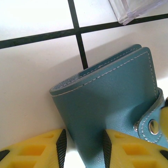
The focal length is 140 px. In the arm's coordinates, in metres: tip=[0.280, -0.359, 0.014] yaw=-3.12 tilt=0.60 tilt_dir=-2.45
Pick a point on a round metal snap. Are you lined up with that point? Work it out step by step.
Round metal snap: pixel (152, 126)
Where the gripper would land if lowered straight down: (84, 135)
Error right in the image ≈ 0.044 m
Error up in the image ≈ 0.004 m
Image right, in the arm's axes = (cos(yaw), sin(yaw)) = (cos(-3.12), sin(-3.12)) = (-1.000, -0.022)
Image up, in the arm's axes = (-sin(yaw), cos(yaw)) = (0.022, -1.000)
Move = error right * image right + error up * image up = 0.044 * (-1.000, -0.022) + 0.004 * (0.022, -1.000) = (-0.044, -0.005) m
New position = tip + move = (0.280, -0.359) + (-0.044, -0.005) = (0.236, -0.364) m
Length of the move = sqrt((-0.044)^2 + (-0.005)^2) = 0.044 m
Lined up (within 0.02 m)? 0.044 >= 0.02, so no
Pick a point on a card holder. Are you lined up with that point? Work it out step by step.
Card holder: pixel (111, 105)
Where the gripper would land if lowered straight down: (84, 135)
Error right in the image ≈ 0.014 m
Error up in the image ≈ 0.021 m
Image right, in the arm's axes = (cos(yaw), sin(yaw)) = (cos(-3.12), sin(-3.12)) = (-1.000, -0.022)
Image up, in the arm's axes = (-sin(yaw), cos(yaw)) = (0.022, -1.000)
Move = error right * image right + error up * image up = 0.014 * (-1.000, -0.022) + 0.021 * (0.022, -1.000) = (-0.014, -0.021) m
New position = tip + move = (0.280, -0.359) + (-0.014, -0.021) = (0.266, -0.380) m
Length of the move = sqrt((-0.014)^2 + (-0.021)^2) = 0.025 m
Lined up (within 0.02 m)? 0.025 >= 0.02, so no
